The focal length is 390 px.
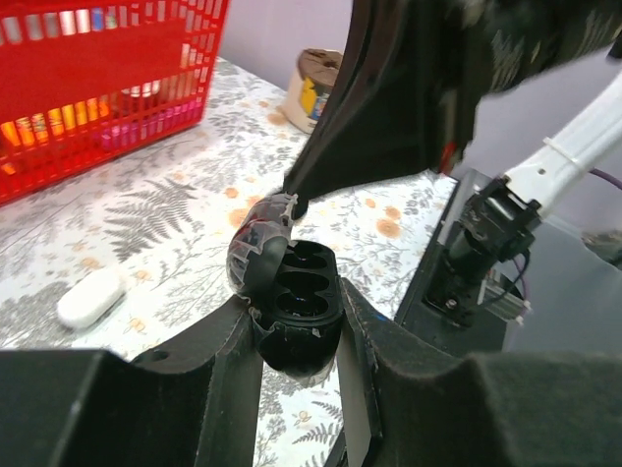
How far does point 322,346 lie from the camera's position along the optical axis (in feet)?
0.331

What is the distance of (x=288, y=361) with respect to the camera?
0.336 ft

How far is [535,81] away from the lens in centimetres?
64.3

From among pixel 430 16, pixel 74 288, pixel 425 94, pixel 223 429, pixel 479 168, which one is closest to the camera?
pixel 223 429

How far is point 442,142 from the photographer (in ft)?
0.674

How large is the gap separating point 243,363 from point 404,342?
0.035 meters

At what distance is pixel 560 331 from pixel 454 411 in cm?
62.1

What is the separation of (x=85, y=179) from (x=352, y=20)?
439 mm

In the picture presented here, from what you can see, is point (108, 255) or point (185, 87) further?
point (185, 87)

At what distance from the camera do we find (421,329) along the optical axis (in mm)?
480

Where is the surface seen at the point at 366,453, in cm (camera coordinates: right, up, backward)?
(1.1, -4.2, -7.3)

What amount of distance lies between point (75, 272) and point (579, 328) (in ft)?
2.186

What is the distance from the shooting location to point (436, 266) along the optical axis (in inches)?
21.79

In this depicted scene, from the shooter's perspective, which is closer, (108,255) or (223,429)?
(223,429)

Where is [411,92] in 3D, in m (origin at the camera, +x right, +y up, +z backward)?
(0.050, 0.071, -0.195)

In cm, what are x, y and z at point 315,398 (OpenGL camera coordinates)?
(0.5, -16.6, -38.5)

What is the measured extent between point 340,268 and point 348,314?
1.350 ft

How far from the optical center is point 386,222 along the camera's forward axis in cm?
60.3

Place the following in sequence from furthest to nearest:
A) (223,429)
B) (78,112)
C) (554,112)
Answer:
(554,112) > (78,112) > (223,429)

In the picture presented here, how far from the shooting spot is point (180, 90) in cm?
55.7

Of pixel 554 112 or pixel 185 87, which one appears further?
pixel 554 112

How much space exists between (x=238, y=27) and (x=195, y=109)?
0.325 m

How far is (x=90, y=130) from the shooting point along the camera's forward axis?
1.540ft
